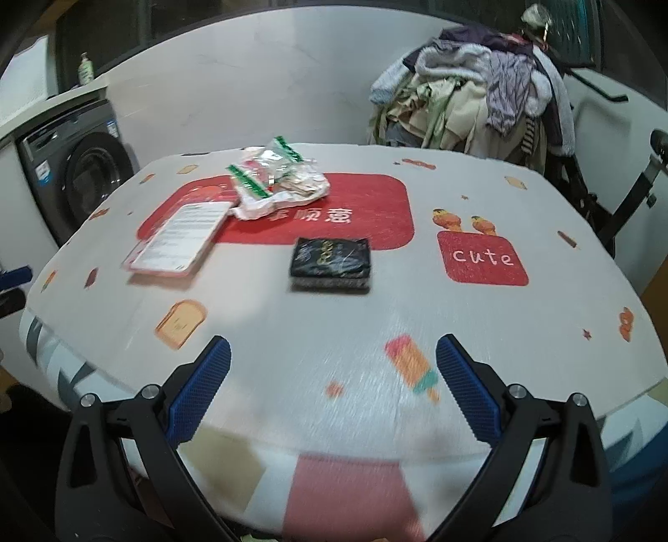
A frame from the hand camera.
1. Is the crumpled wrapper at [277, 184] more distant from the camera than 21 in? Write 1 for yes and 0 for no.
0
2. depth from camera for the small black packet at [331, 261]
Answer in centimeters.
Approximately 20.3 cm.
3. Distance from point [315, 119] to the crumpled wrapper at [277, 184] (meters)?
I'd say 0.933 m.
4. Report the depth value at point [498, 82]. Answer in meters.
Somewhere near 0.469 m.
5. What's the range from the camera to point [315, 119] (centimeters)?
101.9 cm from the camera.
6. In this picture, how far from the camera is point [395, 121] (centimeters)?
Roughly 78.9 cm from the viewpoint.
